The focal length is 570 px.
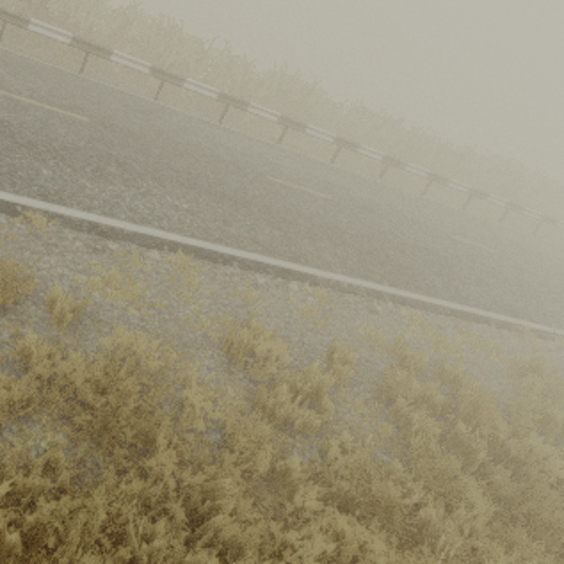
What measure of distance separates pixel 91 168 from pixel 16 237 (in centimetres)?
238

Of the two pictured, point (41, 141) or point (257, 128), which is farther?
point (257, 128)

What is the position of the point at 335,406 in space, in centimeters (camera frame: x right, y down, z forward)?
(60, 137, 707)

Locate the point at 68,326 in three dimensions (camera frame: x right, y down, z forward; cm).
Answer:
(-220, 42, 593)

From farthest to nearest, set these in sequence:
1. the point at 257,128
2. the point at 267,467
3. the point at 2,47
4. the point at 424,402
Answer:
the point at 257,128 > the point at 2,47 > the point at 424,402 > the point at 267,467

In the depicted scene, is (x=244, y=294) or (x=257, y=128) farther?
(x=257, y=128)

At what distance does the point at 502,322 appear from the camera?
12019 mm

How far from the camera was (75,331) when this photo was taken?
5.92 m

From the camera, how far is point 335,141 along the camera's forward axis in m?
17.1

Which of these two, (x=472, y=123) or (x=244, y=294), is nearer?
(x=244, y=294)

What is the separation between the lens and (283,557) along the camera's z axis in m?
4.89

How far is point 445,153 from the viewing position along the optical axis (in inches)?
963

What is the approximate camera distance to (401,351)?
8.51 meters

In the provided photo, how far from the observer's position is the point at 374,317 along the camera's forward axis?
9638mm

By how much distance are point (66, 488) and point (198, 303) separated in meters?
3.09

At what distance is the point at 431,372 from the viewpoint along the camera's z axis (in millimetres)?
8955

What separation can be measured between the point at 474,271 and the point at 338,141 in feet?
19.3

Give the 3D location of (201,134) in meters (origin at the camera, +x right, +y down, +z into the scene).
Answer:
(-1.92, -3.57, 13.15)

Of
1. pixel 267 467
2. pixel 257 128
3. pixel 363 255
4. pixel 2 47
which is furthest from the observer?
pixel 257 128

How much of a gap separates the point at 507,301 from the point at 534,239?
381 inches
